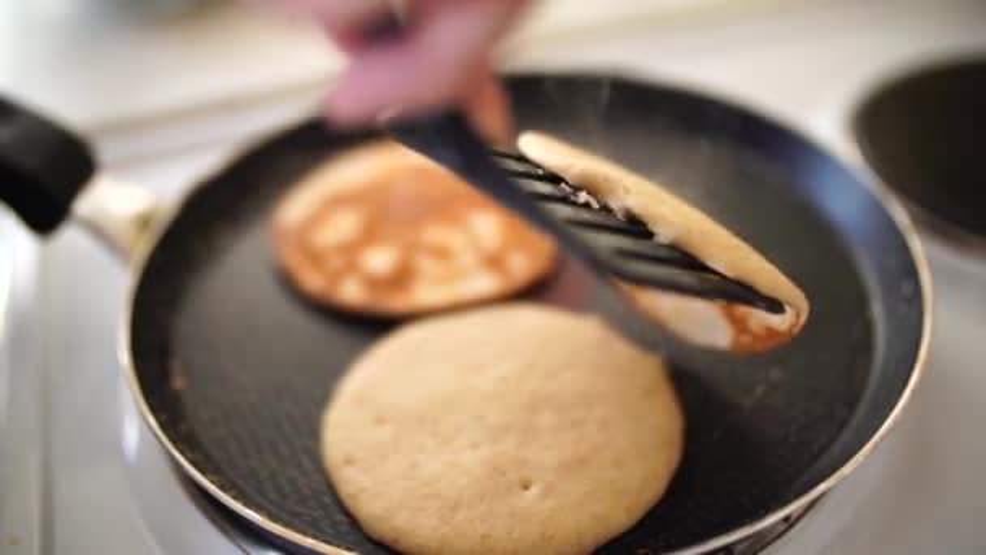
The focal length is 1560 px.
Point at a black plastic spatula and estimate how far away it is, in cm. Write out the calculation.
Location: (571, 213)
Edges: (390, 122), (782, 310)
Span in the image = √((782 - 390)² + (310 - 122)²) = 435 px
Actual span ≈ 12.5 cm
Depth = focal length · actual span / span in the image = 1560 · 12.5 / 435 = 44.8 cm
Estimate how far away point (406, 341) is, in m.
0.528
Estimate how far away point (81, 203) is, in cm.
55.2
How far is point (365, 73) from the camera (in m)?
0.446
